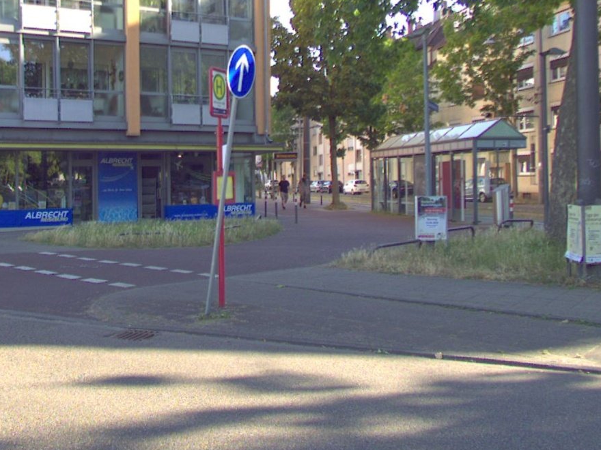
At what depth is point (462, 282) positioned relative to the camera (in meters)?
11.8

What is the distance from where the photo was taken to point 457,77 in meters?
44.9

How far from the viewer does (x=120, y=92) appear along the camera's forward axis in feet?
70.6

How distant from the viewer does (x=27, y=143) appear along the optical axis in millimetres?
18865

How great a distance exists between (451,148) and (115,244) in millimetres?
11794

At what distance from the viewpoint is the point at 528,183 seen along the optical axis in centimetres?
4835

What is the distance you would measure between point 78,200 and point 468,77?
3049 cm

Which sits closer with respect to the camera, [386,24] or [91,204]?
[386,24]

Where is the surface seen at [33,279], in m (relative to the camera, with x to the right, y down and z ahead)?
(-4.60, 0.96, 11.30)

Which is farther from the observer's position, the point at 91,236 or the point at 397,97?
the point at 397,97

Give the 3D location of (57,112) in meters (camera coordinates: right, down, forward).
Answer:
(-7.31, -3.30, 19.60)

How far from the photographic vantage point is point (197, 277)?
12.0 m

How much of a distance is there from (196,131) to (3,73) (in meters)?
6.63

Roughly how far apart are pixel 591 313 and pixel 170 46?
649 inches

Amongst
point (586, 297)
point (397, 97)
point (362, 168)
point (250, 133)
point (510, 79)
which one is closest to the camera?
point (586, 297)

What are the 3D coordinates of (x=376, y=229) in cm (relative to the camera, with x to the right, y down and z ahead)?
(219, 10, 2166)

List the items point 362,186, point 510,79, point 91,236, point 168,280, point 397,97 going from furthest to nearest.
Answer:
point 362,186 > point 397,97 > point 510,79 > point 91,236 > point 168,280

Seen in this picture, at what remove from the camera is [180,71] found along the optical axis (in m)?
23.9

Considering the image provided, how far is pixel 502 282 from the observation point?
11.7m

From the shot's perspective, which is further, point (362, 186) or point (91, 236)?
point (362, 186)

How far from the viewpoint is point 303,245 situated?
57.9ft

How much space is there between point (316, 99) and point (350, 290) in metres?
22.1

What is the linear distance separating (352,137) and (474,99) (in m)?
20.8
